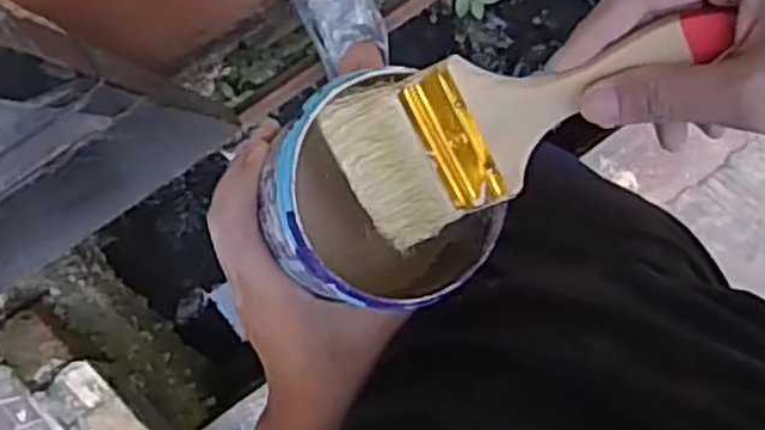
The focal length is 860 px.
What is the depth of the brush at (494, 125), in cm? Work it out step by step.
Edges: (357, 201), (734, 12)
Real size across the line of sight: about 18.2 cm
Apparent size = sqrt((734 - 357)^2 + (201 - 12)^2) = 422 px
Distance = focal length * real size / apparent size = 860 * 18.2 / 422 = 37.1 cm
